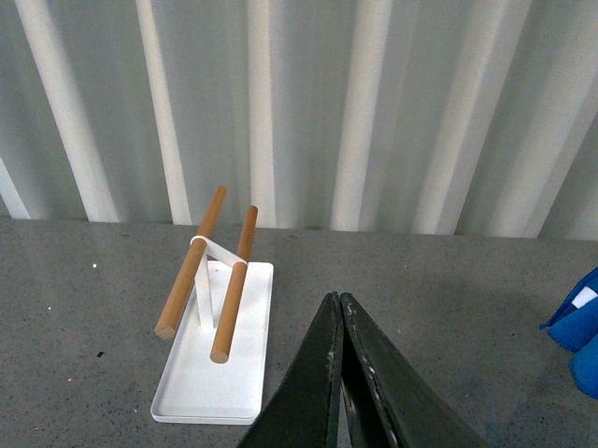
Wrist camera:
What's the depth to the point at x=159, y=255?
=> 59.5 cm
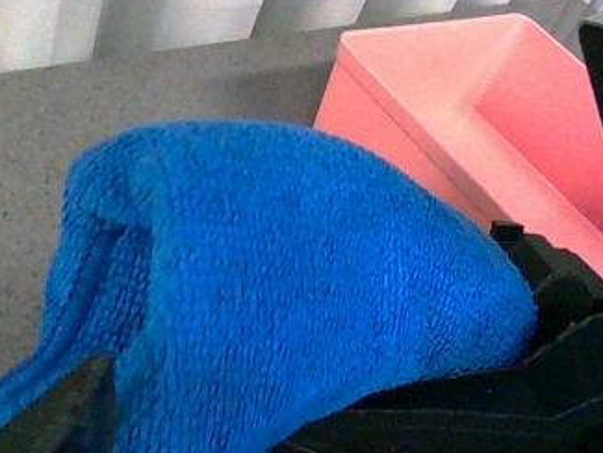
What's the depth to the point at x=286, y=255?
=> 14.1 cm
